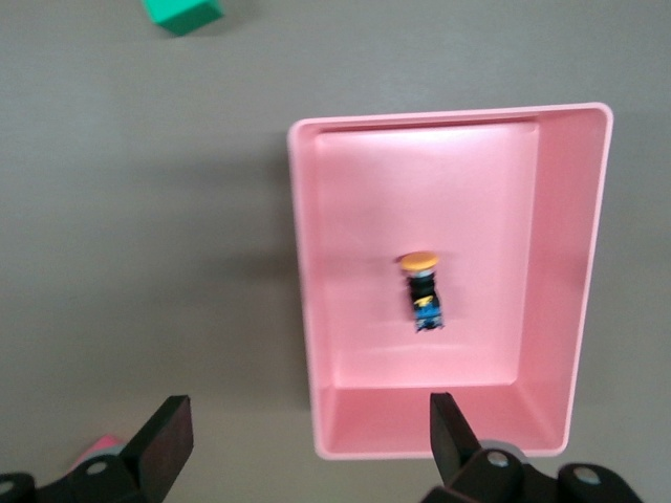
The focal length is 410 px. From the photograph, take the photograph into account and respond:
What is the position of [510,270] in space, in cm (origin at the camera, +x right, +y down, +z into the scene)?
(18.7, 1.9, 43.9)

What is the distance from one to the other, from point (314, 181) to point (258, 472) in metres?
0.397

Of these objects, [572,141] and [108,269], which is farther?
[108,269]

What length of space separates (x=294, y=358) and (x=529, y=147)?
34.5cm

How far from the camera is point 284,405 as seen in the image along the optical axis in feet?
1.654

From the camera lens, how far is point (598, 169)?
0.315 meters

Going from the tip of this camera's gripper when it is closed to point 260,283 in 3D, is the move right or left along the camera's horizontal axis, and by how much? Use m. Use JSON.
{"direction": "left", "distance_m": 0.076}

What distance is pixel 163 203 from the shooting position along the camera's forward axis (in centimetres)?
43.2

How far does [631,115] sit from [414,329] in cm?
30.3

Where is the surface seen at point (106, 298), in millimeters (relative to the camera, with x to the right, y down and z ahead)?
(-269, 52, 469)

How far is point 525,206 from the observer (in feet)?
1.366

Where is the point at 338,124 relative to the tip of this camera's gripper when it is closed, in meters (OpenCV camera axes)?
(0.011, -0.165, 0.167)

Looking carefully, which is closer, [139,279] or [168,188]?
[168,188]

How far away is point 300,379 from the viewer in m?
0.492

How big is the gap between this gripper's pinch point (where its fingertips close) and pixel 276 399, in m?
0.365

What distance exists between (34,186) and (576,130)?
0.535 metres

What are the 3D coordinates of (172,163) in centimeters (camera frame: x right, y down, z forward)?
(-17.2, -9.2, 41.9)

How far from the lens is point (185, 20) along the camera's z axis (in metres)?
0.352

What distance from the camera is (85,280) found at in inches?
18.21

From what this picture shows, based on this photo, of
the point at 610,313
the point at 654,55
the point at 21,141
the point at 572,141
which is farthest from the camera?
the point at 610,313

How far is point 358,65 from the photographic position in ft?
1.256

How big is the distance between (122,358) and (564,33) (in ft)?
1.933

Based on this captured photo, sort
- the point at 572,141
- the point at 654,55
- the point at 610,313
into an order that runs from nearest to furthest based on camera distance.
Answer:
1. the point at 572,141
2. the point at 654,55
3. the point at 610,313

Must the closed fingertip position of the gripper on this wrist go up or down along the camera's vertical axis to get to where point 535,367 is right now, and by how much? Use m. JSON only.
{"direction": "down", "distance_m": 0.063}

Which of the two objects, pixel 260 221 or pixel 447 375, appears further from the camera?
pixel 447 375

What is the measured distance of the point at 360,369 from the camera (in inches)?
19.03

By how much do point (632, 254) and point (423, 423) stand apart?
28.7 centimetres
